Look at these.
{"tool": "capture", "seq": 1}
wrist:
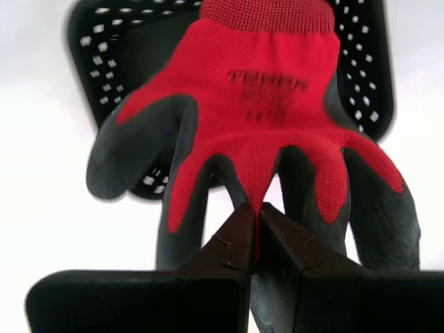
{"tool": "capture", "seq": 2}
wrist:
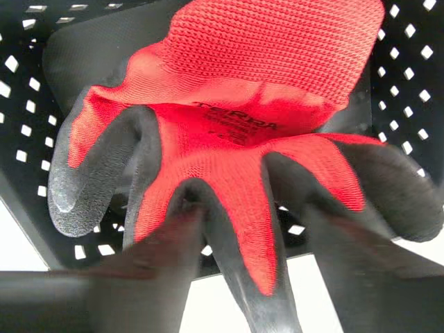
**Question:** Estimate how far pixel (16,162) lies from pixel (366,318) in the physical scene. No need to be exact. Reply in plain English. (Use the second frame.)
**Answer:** The distance from pixel (366,318) to pixel (16,162) is 16 centimetres.

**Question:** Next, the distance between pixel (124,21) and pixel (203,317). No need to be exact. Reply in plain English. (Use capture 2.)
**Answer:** From pixel (124,21) to pixel (203,317) it is 23 centimetres.

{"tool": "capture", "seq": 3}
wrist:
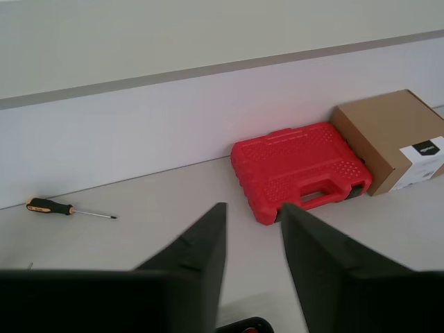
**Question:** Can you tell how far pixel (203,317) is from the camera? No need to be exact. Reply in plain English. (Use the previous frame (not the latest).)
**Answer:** The depth of pixel (203,317) is 24 centimetres.

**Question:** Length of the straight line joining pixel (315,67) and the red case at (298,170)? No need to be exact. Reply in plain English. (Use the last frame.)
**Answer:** The 3D distance between pixel (315,67) and the red case at (298,170) comes to 22 centimetres.

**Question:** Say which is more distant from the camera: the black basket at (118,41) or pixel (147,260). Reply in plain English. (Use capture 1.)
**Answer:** Between the black basket at (118,41) and pixel (147,260), the greater distance from the camera belongs to pixel (147,260).

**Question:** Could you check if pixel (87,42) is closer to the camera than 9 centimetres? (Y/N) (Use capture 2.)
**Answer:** N

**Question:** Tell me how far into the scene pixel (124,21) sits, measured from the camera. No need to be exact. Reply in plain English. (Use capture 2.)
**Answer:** The depth of pixel (124,21) is 15 centimetres.

